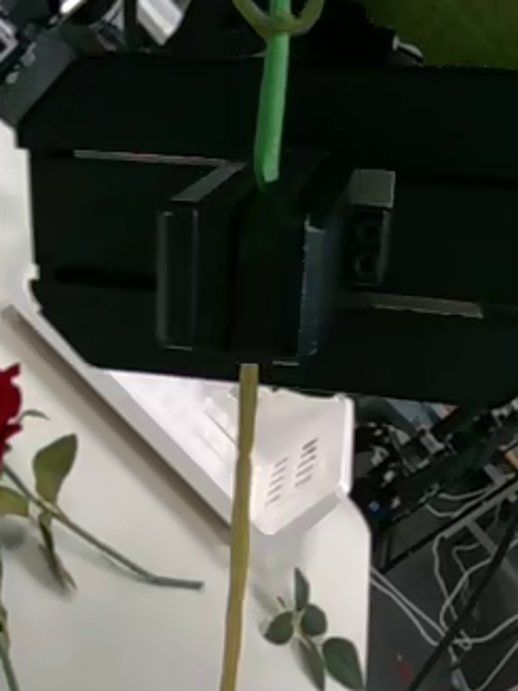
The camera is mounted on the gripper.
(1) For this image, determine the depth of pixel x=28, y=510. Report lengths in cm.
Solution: 58.2cm
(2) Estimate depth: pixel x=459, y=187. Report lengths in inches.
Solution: 6.2in
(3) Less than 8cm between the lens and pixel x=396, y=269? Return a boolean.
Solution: false
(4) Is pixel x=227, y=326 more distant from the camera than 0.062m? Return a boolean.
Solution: true
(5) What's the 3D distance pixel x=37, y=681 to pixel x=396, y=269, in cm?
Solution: 41.0cm
